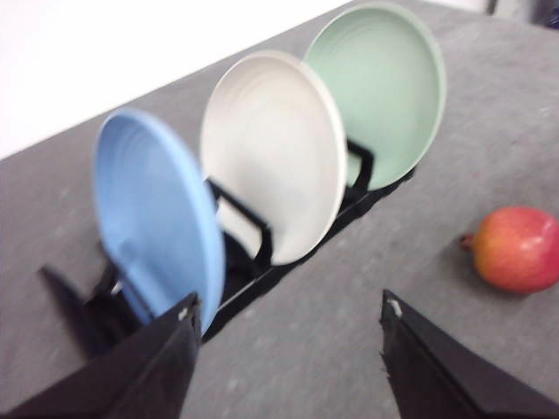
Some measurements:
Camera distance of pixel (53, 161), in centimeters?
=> 62.4
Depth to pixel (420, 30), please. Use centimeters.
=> 40.7
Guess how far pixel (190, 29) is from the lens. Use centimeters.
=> 74.4
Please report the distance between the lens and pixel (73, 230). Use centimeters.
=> 51.6
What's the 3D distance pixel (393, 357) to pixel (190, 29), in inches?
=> 29.9
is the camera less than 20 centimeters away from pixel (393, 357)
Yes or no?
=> Yes
